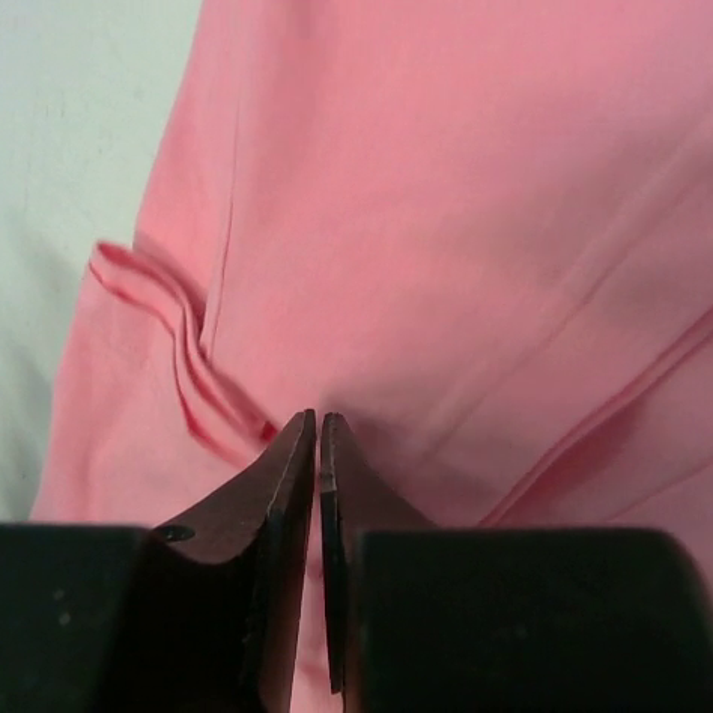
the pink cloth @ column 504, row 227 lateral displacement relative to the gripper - 1.6 inches right
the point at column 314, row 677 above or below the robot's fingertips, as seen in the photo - below
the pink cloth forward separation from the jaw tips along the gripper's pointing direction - 0.9 inches
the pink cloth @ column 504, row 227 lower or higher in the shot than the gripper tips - higher
